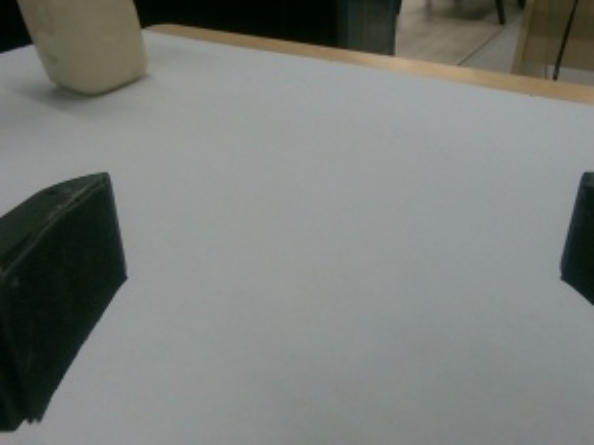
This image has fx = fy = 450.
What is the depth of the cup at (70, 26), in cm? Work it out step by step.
Real span ≈ 9.8 cm
Opposite edges: (32, 37), (137, 8)
Span in the image = √((137 − 32)² + (37 − 8)²) = 109 px
Depth = focal length × real span ÷ span in the image = 450 × 9.8 ÷ 109 = 40.5 cm
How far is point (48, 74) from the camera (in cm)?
44.3
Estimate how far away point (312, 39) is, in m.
1.593
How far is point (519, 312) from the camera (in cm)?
19.1
